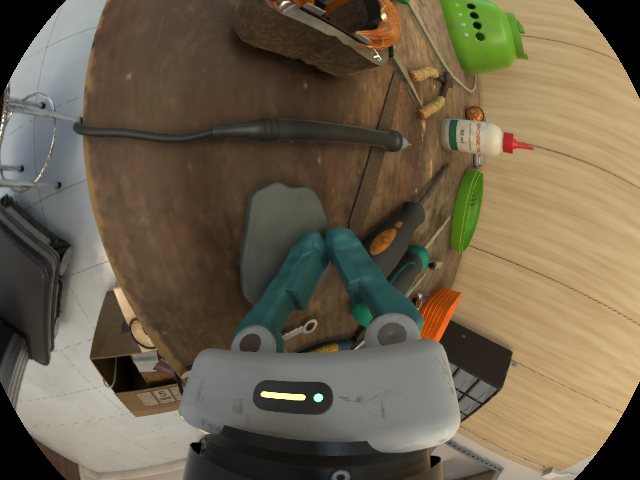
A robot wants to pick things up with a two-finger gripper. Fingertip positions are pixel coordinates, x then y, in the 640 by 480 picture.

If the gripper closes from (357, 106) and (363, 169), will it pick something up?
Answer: Yes

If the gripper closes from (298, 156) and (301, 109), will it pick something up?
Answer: Yes

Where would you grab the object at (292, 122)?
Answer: [[272, 164], [274, 100]]

